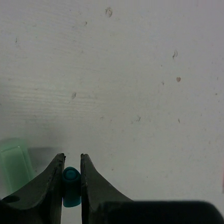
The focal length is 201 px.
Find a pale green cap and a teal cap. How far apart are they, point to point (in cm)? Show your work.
Pale green cap: pixel (14, 165), depth ≈ 14.7 cm
Teal cap: pixel (70, 181), depth ≈ 12.6 cm
Gap in the image plane ≈ 4.4 cm
Depth gap = 14.7 - 12.6 = 2.1 cm
Total distance = sqrt(gap in the image plane^2 + depth gap^2) = sqrt(4.4^2 + 2.1^2) = 4.9 cm
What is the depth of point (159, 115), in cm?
21.7
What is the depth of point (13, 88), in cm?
15.3
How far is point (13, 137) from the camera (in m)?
0.156
